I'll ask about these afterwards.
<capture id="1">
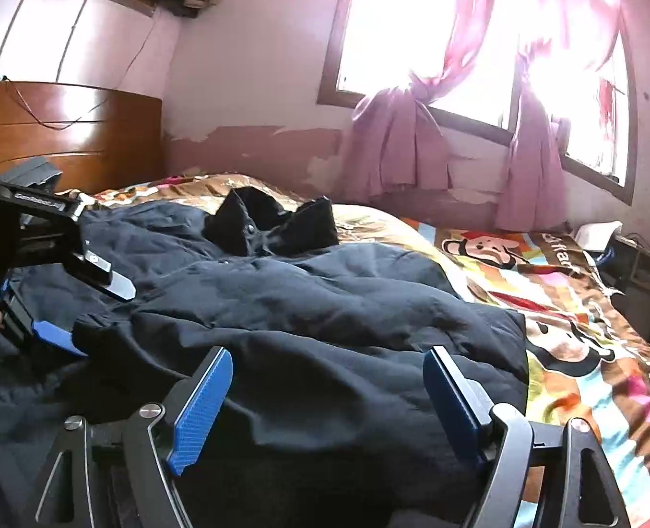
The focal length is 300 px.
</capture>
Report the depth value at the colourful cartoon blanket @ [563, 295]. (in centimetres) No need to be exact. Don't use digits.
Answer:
sixty-eight centimetres
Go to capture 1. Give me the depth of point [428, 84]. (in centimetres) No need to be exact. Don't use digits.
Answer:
one hundred nine centimetres
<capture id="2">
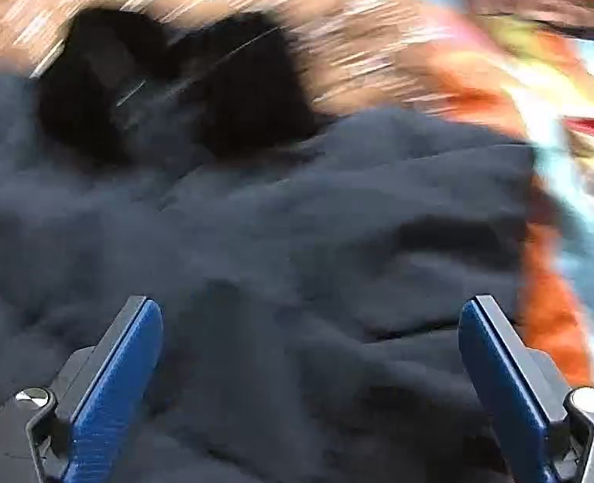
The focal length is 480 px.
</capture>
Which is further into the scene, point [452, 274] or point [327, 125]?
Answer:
point [327, 125]
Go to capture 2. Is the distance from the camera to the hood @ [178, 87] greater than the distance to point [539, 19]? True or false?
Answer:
false
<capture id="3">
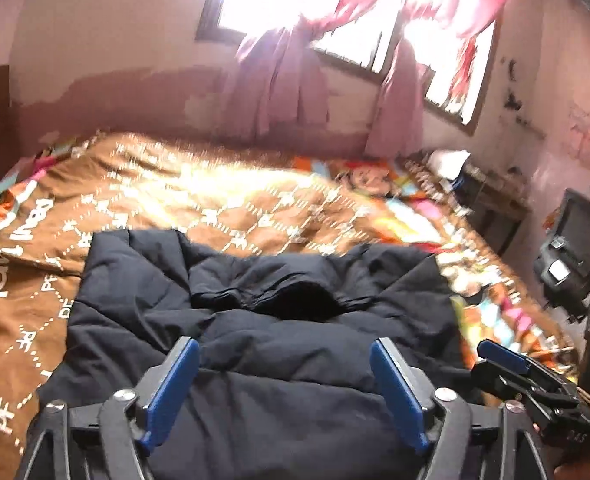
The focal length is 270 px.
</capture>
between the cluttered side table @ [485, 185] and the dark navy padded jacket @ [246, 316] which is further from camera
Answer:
the cluttered side table
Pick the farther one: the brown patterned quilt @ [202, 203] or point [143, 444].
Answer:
the brown patterned quilt @ [202, 203]
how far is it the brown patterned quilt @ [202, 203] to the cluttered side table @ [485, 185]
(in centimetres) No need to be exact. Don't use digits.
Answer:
one hundred fifty-nine centimetres
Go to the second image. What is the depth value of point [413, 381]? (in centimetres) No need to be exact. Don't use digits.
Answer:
eighteen centimetres
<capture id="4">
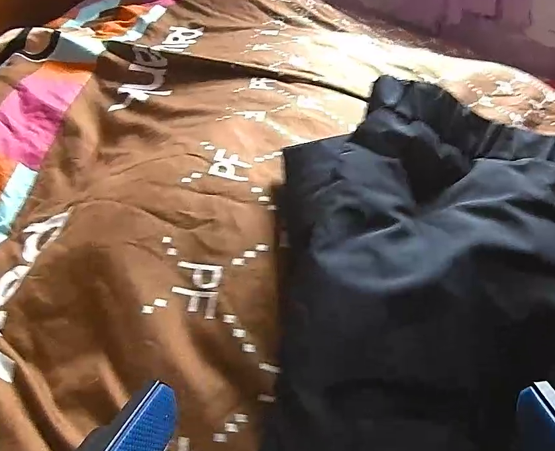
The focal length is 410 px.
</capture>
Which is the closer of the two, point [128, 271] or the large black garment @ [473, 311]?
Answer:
the large black garment @ [473, 311]
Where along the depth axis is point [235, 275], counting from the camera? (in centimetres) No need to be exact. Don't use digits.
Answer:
twenty-three centimetres
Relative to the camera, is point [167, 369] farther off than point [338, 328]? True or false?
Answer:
true
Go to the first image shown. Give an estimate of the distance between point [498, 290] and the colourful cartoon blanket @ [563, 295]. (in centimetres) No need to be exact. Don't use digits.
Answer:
twenty-seven centimetres
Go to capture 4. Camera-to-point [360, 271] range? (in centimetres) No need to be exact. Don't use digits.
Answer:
seventeen centimetres
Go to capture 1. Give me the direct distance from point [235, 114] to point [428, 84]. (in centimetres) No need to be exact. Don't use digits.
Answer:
ninety-five centimetres
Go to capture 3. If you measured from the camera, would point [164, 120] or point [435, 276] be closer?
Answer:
point [435, 276]
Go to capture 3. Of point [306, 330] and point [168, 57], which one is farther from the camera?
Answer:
point [168, 57]
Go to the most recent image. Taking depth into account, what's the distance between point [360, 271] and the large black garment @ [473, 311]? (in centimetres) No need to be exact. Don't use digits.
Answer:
five centimetres
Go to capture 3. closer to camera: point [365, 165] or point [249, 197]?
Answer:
point [249, 197]
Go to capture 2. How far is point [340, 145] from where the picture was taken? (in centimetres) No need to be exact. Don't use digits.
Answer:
twenty-eight centimetres
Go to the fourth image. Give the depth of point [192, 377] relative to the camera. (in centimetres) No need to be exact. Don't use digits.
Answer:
twenty centimetres
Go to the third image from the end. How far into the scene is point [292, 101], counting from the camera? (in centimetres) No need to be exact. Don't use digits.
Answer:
twenty-nine centimetres
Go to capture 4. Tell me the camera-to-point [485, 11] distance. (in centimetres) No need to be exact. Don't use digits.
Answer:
one hundred six centimetres
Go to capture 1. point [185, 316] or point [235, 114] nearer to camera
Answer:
point [185, 316]
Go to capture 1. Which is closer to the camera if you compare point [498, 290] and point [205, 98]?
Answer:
point [498, 290]
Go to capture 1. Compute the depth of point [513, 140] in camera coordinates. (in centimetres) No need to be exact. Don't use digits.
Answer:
one hundred eight centimetres
